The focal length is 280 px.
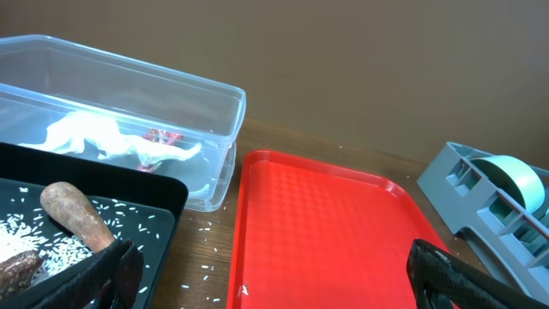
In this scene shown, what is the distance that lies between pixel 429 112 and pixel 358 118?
0.160 metres

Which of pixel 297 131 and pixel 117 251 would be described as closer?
pixel 117 251

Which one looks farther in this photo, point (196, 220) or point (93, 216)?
point (196, 220)

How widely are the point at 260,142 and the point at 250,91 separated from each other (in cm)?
12.1

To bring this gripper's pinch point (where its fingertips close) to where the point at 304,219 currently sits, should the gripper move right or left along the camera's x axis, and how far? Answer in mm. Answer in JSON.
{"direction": "right", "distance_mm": 40}

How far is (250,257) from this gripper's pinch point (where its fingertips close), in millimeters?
219

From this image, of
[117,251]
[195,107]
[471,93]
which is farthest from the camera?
[471,93]

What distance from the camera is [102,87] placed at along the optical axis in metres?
0.434

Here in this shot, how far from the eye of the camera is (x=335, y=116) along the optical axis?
2.018ft

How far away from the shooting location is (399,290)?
31.8 centimetres

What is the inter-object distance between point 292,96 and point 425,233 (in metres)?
0.353

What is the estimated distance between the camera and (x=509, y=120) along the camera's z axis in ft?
2.082

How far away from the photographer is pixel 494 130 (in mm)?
646

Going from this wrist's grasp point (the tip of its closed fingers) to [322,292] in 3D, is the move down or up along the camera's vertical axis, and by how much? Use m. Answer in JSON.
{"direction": "down", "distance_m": 0.109}

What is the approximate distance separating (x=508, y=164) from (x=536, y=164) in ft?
1.328

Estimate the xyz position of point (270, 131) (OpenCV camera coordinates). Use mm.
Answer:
(-10, -50, 584)

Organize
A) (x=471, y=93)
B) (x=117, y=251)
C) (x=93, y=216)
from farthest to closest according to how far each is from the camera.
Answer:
1. (x=471, y=93)
2. (x=93, y=216)
3. (x=117, y=251)

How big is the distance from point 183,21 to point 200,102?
0.181 metres

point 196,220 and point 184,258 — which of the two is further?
point 196,220

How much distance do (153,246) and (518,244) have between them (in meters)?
0.452

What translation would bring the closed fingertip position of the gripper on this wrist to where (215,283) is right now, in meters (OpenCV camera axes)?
(-0.056, 0.089, 0.170)

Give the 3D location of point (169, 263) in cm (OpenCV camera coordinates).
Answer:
(-10.3, 10.5, 27.0)

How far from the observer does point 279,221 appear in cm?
36.1

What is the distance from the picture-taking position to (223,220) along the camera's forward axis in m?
0.337

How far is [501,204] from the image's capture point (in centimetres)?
40.4

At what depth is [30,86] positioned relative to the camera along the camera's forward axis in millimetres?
403

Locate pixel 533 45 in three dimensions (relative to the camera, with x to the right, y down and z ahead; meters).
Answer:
(0.519, -0.220, 0.554)
